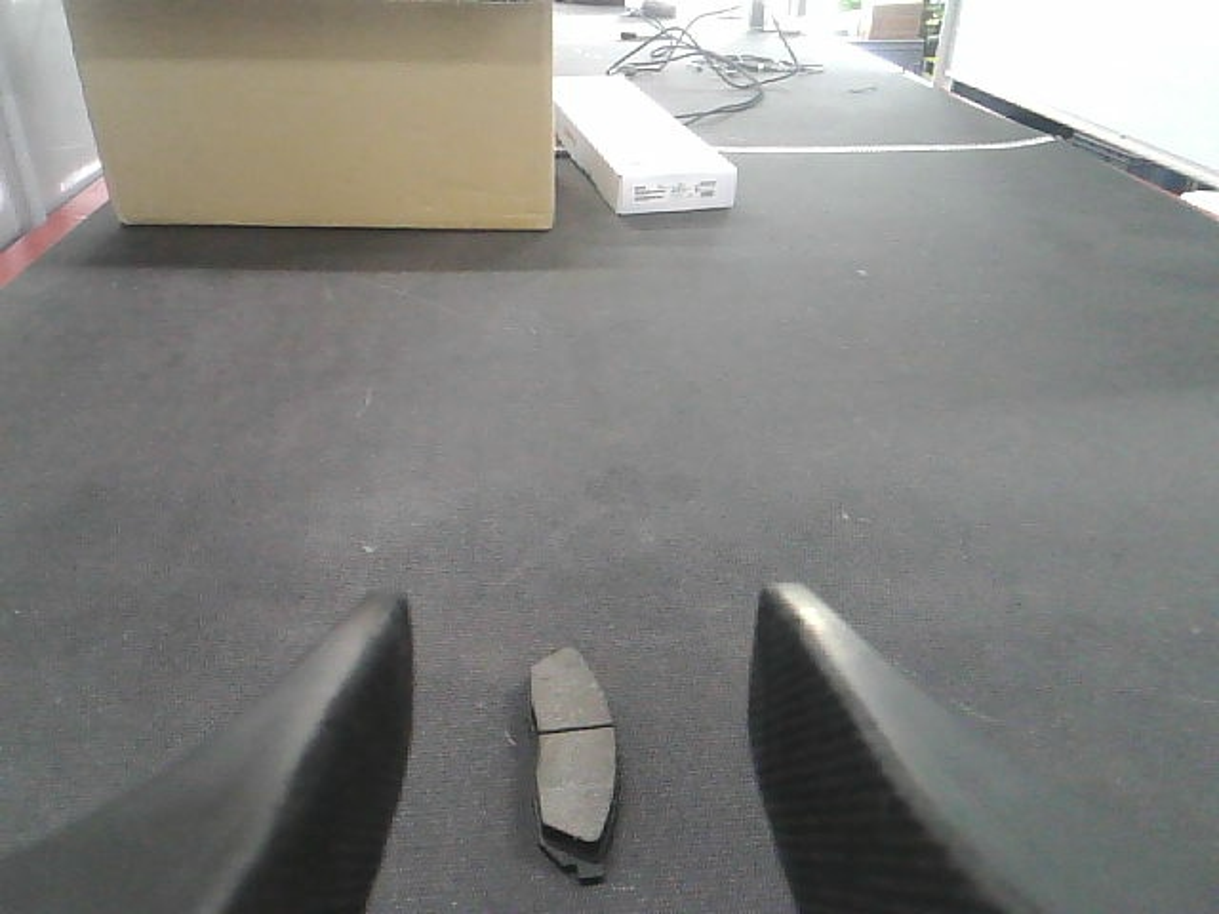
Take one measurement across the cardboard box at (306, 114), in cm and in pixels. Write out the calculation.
True size ~ 44.7 cm
Edge pixels: (90, 114), (551, 114)
Size in the image = 551 - 90 = 461 px
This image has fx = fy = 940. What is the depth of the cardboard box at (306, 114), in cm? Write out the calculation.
Distance from the camera = focal length * true size / size in the image = 940 * 44.7 / 461 = 91.1 cm
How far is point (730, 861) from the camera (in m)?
0.363
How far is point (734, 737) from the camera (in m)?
0.414
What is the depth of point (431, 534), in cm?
53.9
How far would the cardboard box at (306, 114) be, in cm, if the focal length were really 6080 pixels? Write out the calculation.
Distance from the camera = focal length * true size / size in the image = 6080 * 44.7 / 461 = 589.5 cm
